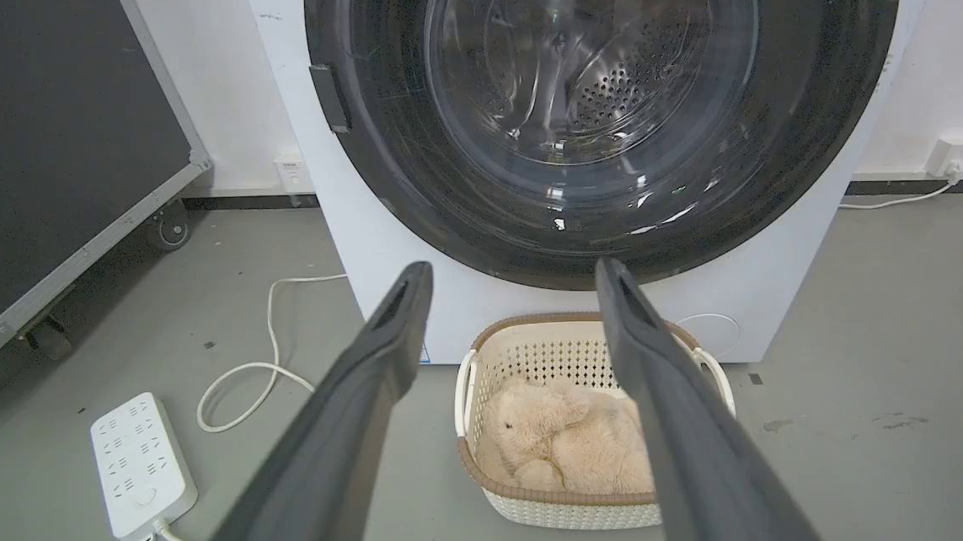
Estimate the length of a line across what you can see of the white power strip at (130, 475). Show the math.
Physical span ≈ 11.1 cm
Endpoints: (102, 487), (181, 456)
Span in the image = √((181 - 102)² + (487 - 456)²) = 85 px
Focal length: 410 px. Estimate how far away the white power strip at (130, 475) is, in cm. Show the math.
Distance = focal length × physical span / span in the image = 410 × 11.1 / 85 = 53.5 cm
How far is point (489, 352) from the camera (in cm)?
56.3
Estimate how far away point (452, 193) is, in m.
0.44
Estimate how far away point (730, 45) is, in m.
0.39
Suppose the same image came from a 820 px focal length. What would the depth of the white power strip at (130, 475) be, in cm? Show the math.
Distance = focal length × physical span / span in the image = 820 × 11.1 / 85 = 107.1 cm
